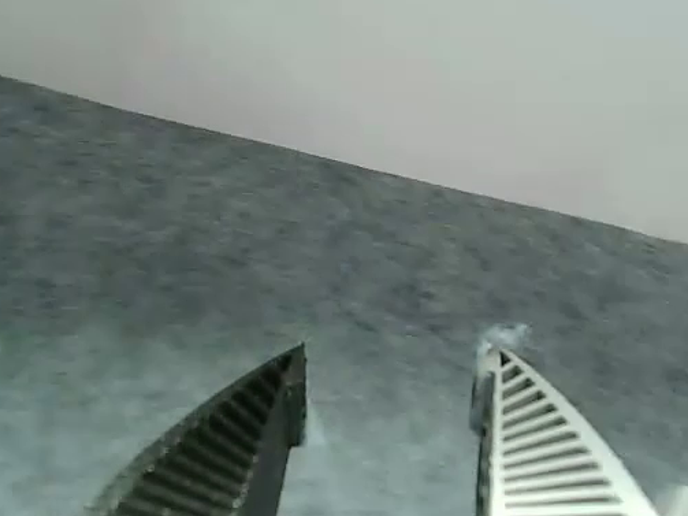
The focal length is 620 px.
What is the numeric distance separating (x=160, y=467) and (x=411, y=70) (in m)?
0.184

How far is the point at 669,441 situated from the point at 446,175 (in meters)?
0.139

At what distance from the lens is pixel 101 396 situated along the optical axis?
0.209 metres

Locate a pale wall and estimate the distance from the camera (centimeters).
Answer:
(450, 60), 22.8 centimeters

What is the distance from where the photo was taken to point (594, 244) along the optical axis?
10.91 inches

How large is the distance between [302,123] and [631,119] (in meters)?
0.129

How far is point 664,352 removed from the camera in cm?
25.4

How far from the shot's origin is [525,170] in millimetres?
268

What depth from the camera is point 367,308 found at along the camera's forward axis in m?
0.242

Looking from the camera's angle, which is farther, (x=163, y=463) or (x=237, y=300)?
(x=237, y=300)

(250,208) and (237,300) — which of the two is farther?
(250,208)

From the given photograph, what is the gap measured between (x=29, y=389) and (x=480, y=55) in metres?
0.194

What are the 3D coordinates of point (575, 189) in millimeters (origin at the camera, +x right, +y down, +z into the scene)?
(101, -30, 272)

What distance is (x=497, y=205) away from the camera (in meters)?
0.279

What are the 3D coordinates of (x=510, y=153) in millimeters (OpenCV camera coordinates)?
(70, -43, 261)

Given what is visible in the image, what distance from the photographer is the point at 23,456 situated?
0.195 m

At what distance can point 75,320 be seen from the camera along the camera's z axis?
221 millimetres

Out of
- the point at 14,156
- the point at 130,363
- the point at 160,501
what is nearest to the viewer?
the point at 160,501
